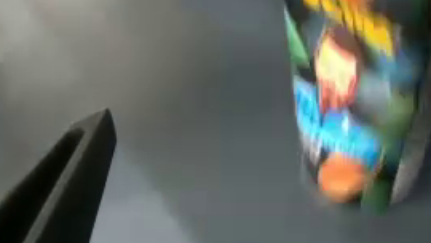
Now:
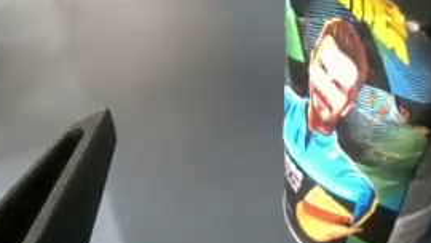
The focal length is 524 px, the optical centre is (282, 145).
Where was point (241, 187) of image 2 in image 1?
[263, 168]
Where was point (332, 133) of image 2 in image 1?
[342, 110]
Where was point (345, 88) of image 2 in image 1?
[347, 76]
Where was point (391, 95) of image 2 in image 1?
[383, 78]
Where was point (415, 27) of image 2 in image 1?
[398, 30]
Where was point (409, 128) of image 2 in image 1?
[401, 100]
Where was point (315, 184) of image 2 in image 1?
[332, 152]
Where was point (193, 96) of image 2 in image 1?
[201, 100]
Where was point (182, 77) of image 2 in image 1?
[187, 86]
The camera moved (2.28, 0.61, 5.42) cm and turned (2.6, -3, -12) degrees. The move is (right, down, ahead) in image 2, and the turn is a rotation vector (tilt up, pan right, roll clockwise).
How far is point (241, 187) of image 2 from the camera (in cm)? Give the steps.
Match in image 1: (263, 168)
Lens distortion: small
With the camera's turn undone = (263, 168) rotated by (-2.6, 3, 12) degrees = (283, 190)
Shift in x = 283 - 241 = 42 px
Pixels from centre = 283 - 282 = 1 px
Depth = (focal length · move right - pixels from centre · move ahead) / shift = (524 · 2.28 - 1 · 5.42) / 42 = (1194.72 - 5.42) / 42 = 1189.3 / 42 = 28.3 cm
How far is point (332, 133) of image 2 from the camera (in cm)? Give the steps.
Match in image 1: (342, 110)
Lens distortion: small
With the camera's turn undone = (342, 110) rotated by (-2.6, 3, 12) degrees = (373, 150)
Shift in x = 373 - 332 = 41 px
Pixels from centre = 373 - 282 = 91 px
Depth = (focal length · move right - pixels from centre · move ahead) / shift = (524 · 2.28 - 91 · 5.42) / 41 = (1194.72 - 493.22) / 41 = 701.5 / 41 = 17.1 cm
